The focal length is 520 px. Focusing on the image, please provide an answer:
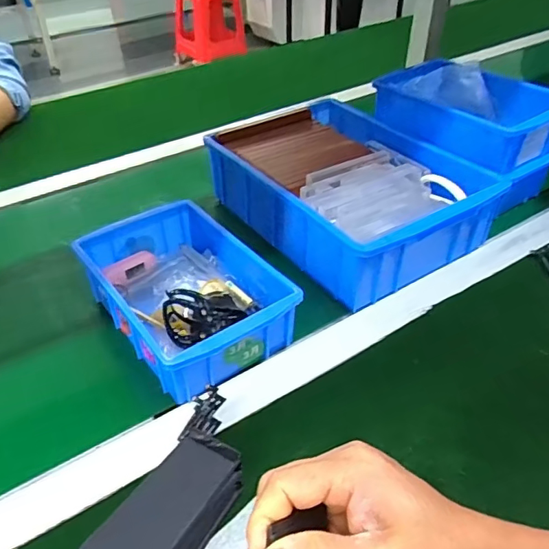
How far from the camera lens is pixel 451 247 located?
551mm

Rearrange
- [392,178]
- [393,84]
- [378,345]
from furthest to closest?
1. [393,84]
2. [392,178]
3. [378,345]

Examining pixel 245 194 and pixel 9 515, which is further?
pixel 245 194

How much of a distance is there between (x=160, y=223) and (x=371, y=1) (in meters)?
1.224

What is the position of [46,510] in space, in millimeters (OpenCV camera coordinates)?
(-162, 167, 360)

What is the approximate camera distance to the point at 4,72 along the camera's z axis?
86.6cm

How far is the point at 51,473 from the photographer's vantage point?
385mm

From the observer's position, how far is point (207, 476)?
330mm

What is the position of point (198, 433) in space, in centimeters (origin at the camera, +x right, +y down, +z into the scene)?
(-5.3, 11.1, 35.8)

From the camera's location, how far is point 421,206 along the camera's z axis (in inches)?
21.06

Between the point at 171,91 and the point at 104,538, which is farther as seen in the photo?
the point at 171,91

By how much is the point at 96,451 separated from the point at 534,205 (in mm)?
592

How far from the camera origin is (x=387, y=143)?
0.653 meters

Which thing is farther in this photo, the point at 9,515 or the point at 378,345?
the point at 378,345

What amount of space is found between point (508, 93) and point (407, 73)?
12.3 cm

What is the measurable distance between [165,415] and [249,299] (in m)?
0.136

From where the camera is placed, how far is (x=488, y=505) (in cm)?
35.4

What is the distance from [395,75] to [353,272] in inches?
12.26

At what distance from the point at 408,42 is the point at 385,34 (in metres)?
0.085

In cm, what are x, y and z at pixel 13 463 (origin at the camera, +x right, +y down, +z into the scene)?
(-28.7, 20.8, 55.8)

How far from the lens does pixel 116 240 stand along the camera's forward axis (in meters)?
0.527

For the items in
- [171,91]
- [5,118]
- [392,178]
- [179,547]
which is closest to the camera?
[179,547]

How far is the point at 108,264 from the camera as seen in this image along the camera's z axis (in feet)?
1.723
